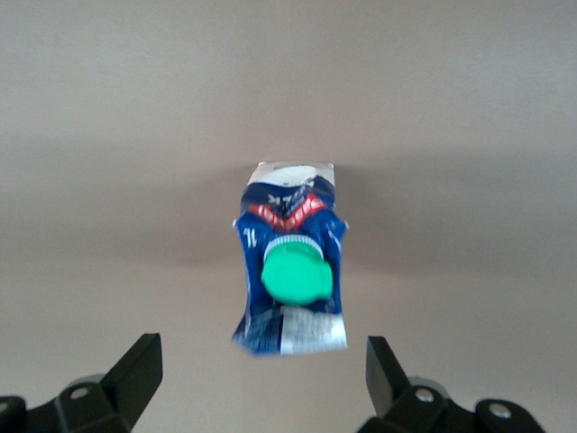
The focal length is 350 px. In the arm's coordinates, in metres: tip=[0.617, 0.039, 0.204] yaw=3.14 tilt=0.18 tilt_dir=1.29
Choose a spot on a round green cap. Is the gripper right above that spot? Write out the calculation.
Round green cap: at (297, 277)
Spot straight below the gripper: (272, 315)
Offset right in the picture ≈ 0.014 m
Offset up in the picture ≈ 0.025 m
Picture right, in the arm's axes = (cos(yaw), sin(yaw)) = (cos(3.14), sin(3.14)) = (-1.000, 0.002)
Picture up, in the arm's axes = (-sin(yaw), cos(yaw)) = (-0.002, -1.000)
Move = offset right × picture right + offset up × picture up = 0.014 × (-1.000, 0.002) + 0.025 × (-0.002, -1.000) = (-0.014, -0.025) m
New position = tip + move = (0.617, 0.039) + (-0.014, -0.025) = (0.603, 0.014) m
Length of the move = √((-0.014)² + (-0.025)²) = 0.029 m
Lined up (within 0.02 m)? 0.029 ≥ 0.02, so no
